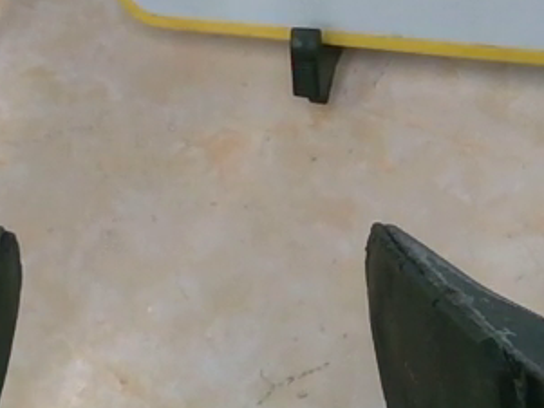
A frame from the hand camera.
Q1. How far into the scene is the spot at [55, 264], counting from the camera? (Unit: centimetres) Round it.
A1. Depth: 36 centimetres.

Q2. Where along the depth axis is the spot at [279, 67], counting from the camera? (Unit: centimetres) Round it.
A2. The camera is 37 centimetres from the spot at [279, 67].

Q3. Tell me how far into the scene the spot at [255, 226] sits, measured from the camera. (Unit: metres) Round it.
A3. Approximately 0.35 metres.

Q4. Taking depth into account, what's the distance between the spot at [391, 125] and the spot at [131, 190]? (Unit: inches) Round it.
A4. Roughly 5 inches in a straight line.

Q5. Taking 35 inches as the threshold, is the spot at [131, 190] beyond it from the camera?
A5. no

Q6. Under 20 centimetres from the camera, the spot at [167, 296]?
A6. no

